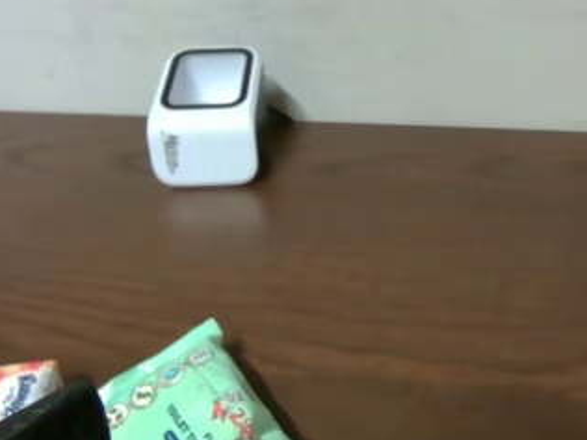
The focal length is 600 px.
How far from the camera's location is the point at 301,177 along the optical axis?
52.8 cm

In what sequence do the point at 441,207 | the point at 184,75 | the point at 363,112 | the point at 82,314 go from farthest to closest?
1. the point at 363,112
2. the point at 184,75
3. the point at 441,207
4. the point at 82,314

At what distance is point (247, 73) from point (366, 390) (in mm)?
319

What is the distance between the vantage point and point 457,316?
35.2 cm

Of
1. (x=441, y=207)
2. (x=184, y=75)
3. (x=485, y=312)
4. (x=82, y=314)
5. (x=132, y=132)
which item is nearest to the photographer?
(x=485, y=312)

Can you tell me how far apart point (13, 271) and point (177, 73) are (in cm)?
20.9

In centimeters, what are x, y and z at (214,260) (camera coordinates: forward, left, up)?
(43.4, 5.2, -2.8)

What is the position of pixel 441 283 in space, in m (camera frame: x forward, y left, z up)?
(0.380, -0.096, -0.041)

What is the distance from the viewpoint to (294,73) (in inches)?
23.99

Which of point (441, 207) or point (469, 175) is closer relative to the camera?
point (441, 207)

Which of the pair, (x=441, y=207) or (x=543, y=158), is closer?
(x=441, y=207)

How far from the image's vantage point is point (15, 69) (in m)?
0.706

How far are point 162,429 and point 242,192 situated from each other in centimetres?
26.3

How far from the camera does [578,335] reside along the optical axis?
1.061 ft

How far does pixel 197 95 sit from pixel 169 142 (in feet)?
0.173

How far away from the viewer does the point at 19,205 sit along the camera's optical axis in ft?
1.763

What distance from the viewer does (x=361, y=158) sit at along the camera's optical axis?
54.8 cm

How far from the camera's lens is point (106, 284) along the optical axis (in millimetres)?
426

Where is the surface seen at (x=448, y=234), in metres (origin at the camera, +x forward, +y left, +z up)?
(0.425, -0.113, -0.011)

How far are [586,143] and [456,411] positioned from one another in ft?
1.141

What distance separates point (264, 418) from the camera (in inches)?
10.66

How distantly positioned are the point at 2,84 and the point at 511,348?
628 millimetres
